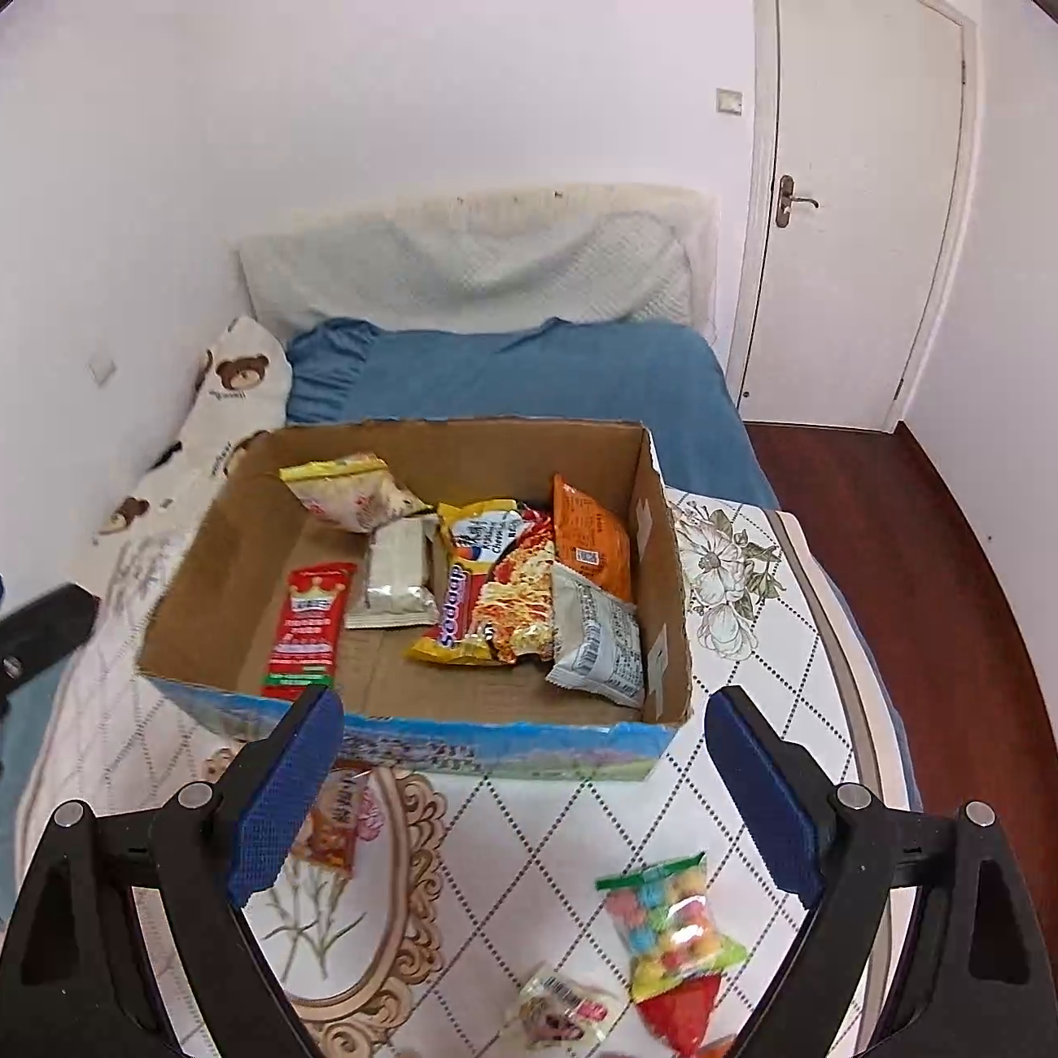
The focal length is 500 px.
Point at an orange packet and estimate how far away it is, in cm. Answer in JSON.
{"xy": [591, 534], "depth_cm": 39.6}
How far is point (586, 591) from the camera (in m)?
0.34
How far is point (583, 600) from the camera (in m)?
0.34
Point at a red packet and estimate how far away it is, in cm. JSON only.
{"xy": [302, 659], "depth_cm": 36.1}
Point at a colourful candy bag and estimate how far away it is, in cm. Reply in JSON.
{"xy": [658, 909], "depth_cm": 24.6}
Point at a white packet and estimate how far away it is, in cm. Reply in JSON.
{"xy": [596, 630], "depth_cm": 31.5}
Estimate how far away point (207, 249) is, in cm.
116.5
